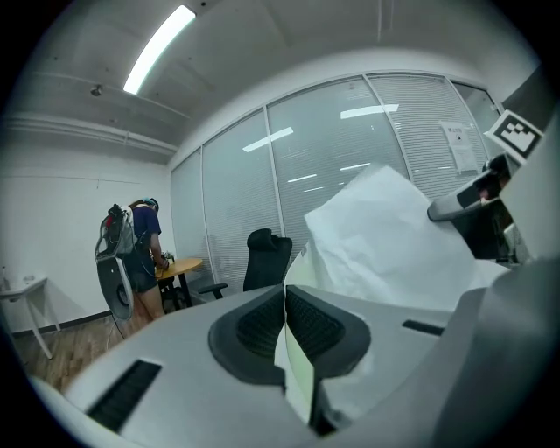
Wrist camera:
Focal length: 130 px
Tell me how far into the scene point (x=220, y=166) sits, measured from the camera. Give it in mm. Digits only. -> 1438
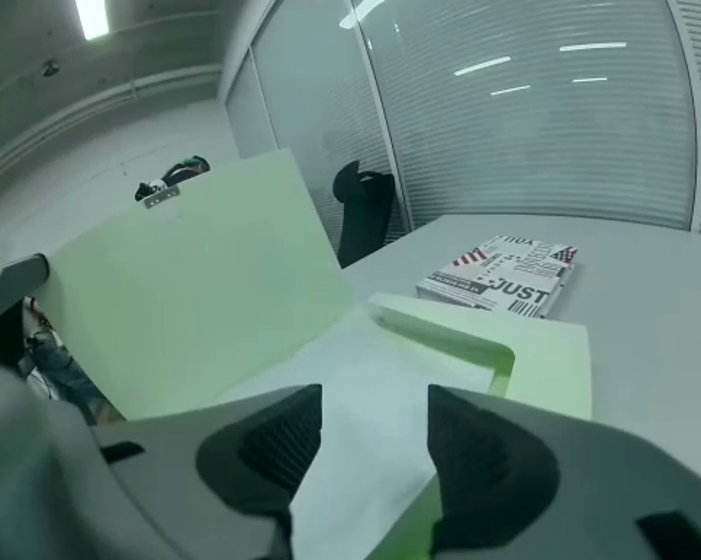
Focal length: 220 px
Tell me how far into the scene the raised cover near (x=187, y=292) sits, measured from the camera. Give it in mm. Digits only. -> 206
